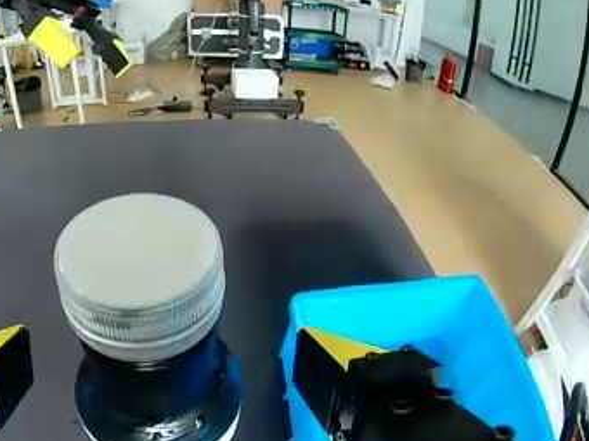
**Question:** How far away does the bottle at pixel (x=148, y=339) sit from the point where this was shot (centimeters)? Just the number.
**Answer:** 7.1

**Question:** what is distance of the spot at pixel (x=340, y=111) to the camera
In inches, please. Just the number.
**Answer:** 111.3

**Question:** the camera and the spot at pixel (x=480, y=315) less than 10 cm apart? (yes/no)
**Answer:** no

